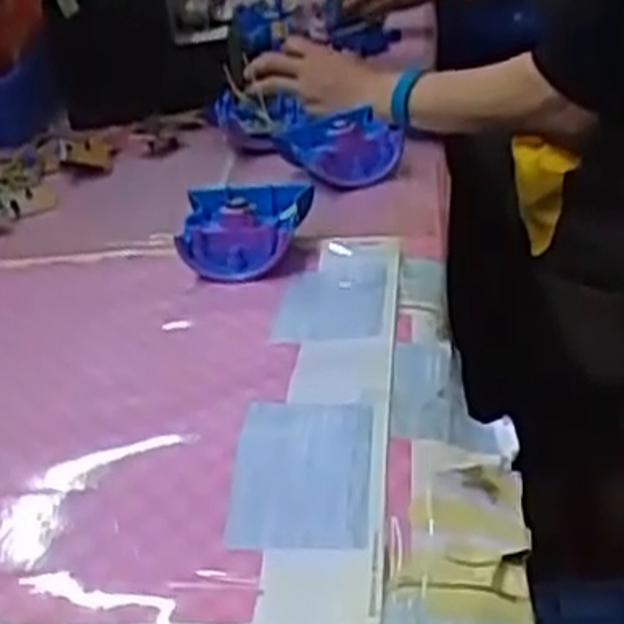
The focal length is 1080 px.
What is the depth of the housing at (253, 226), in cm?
77.3
